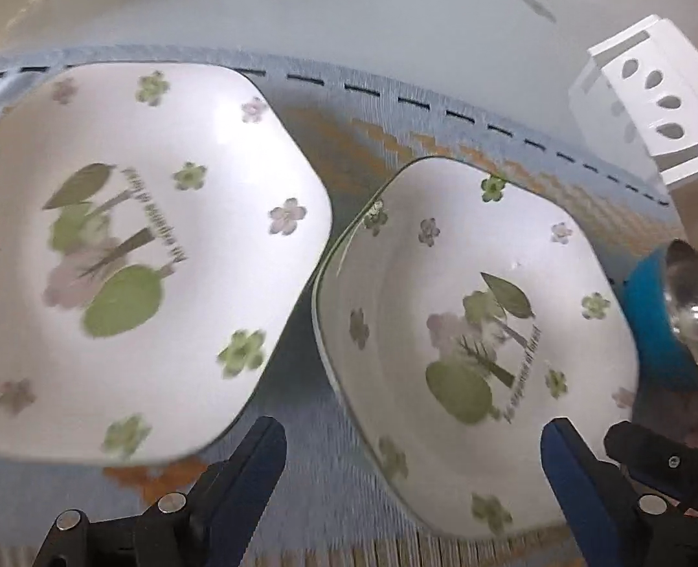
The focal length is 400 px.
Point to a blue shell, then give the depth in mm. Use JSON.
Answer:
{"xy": [667, 325], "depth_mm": 189}

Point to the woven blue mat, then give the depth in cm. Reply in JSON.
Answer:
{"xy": [311, 403], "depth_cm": 16.3}

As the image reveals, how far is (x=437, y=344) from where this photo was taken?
0.605 feet

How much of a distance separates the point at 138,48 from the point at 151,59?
0.021m

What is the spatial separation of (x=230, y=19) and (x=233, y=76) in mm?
127

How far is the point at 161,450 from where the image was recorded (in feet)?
0.350

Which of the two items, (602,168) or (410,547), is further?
(602,168)

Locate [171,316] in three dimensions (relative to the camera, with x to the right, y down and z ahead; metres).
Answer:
(-0.073, 0.012, 0.150)

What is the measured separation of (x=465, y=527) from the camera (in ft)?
0.408

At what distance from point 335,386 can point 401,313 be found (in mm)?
65

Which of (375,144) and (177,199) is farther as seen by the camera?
(375,144)

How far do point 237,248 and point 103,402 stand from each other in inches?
3.31

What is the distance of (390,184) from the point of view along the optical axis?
17.7cm

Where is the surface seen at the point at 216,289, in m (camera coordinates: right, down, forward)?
(-0.055, 0.002, 0.159)

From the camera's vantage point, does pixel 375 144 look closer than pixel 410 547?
No

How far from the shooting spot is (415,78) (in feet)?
0.922

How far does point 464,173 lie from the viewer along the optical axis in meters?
0.200

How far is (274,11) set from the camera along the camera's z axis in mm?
266

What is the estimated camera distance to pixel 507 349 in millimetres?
196
